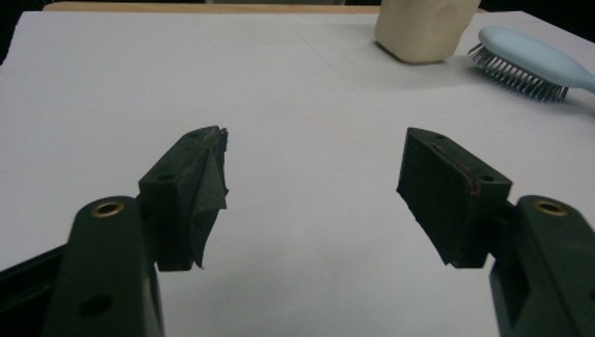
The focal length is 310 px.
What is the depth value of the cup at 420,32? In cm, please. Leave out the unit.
32.0
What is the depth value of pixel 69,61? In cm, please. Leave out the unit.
25.9
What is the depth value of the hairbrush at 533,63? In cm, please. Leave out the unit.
31.7
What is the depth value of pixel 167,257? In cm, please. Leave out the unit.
8.0
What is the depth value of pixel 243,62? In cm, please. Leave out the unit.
29.9
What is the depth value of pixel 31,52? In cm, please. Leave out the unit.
25.9
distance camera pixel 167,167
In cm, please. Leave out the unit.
7.9
